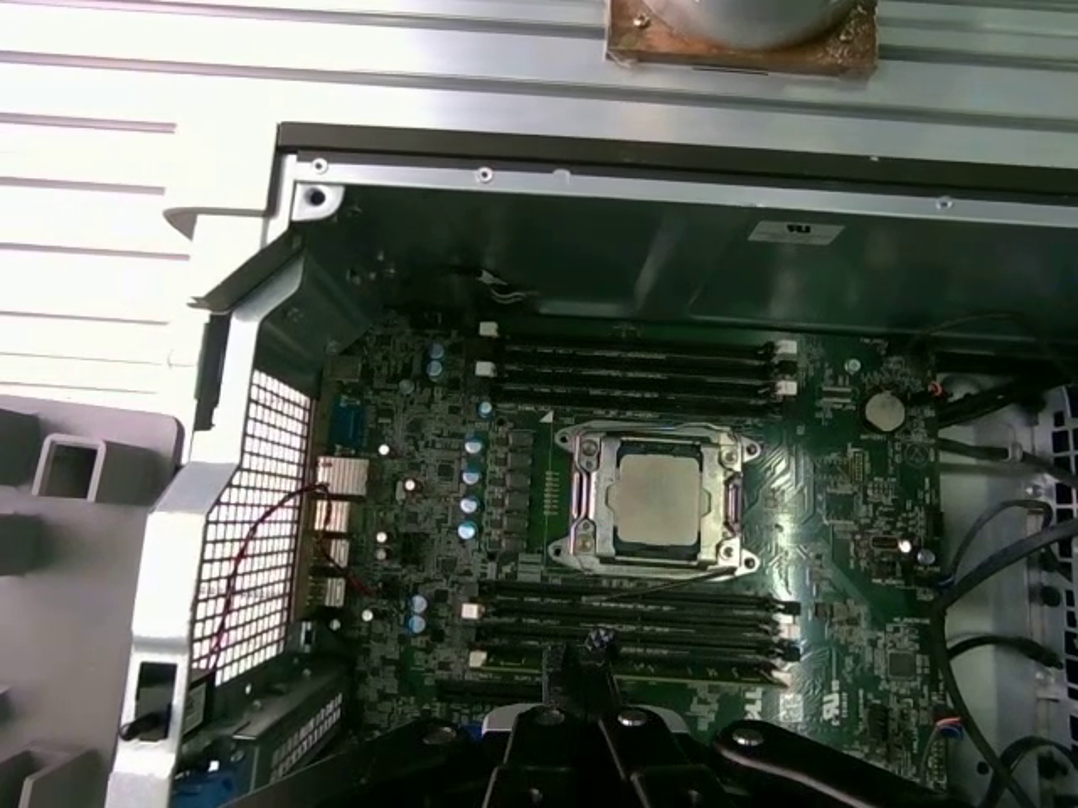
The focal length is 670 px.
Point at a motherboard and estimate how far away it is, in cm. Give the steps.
Location: (713, 497)
Endpoints: (321, 513), (937, 561)
Apparent span = √((937 − 321)² + (561 − 513)²) = 618 px
Actual span ≈ 29.9 cm
Distance from the camera = focal length × actual span / apparent span = 670 × 29.9 / 618 = 32.4 cm
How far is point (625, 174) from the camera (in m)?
0.200
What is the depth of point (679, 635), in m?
0.321
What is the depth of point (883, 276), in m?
0.266
